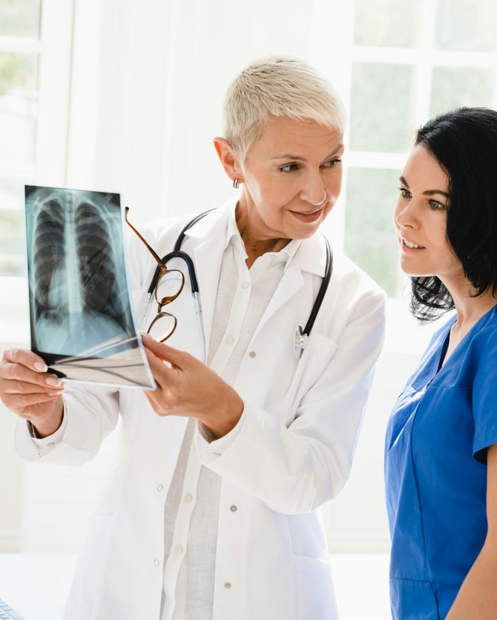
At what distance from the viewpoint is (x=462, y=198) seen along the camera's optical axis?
4.24 ft

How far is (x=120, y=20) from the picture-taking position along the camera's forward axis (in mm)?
3029

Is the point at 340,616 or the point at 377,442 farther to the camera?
the point at 377,442

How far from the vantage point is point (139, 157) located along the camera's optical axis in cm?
304

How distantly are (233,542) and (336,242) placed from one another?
7.42ft

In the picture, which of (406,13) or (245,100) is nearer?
(245,100)

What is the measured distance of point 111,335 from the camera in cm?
96

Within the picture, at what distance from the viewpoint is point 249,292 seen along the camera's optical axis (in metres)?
1.46

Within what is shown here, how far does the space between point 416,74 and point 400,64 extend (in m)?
0.09

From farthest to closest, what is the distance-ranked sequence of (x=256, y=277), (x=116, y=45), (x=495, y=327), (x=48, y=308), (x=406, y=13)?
(x=406, y=13) → (x=116, y=45) → (x=256, y=277) → (x=495, y=327) → (x=48, y=308)

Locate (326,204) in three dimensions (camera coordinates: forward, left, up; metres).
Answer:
(1.45, -0.15, 0.20)

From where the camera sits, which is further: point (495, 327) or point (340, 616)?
point (340, 616)

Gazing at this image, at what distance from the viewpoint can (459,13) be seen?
3605mm

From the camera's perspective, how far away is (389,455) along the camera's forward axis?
1.40m

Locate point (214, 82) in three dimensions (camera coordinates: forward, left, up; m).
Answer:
(3.05, 0.14, 0.92)

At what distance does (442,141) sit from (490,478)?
59 centimetres

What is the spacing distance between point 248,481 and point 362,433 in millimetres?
2195

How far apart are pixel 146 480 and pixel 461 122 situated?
861mm

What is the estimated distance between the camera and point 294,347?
4.56 feet

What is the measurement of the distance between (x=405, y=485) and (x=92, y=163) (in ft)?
7.56

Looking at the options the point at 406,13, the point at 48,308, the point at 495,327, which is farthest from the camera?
the point at 406,13

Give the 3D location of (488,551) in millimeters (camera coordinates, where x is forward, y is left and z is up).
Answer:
(1124, -359, -362)

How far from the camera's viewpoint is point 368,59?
3.59 metres
